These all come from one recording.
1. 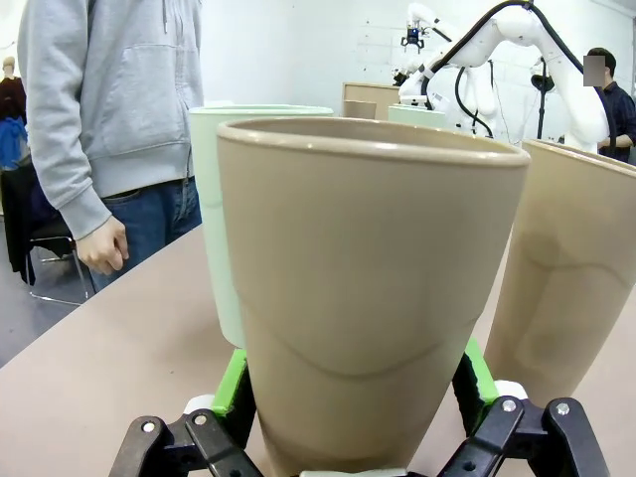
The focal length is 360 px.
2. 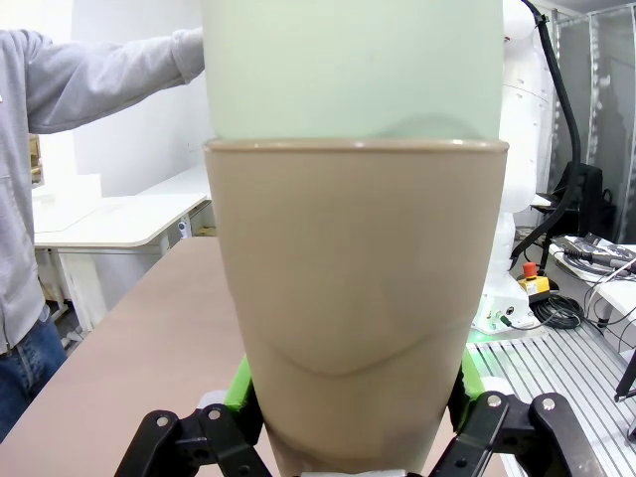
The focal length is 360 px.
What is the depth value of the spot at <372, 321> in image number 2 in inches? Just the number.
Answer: 3.0
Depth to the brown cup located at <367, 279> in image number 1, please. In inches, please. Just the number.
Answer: 2.5
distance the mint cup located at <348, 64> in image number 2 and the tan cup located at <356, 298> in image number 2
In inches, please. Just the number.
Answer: 1.8
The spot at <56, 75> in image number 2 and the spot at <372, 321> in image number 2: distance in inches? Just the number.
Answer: 24.2
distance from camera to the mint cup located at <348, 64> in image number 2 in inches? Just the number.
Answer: 2.3
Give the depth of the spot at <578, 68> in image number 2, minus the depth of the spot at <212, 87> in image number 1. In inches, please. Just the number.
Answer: 17.3
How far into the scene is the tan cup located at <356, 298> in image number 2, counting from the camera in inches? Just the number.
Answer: 2.9
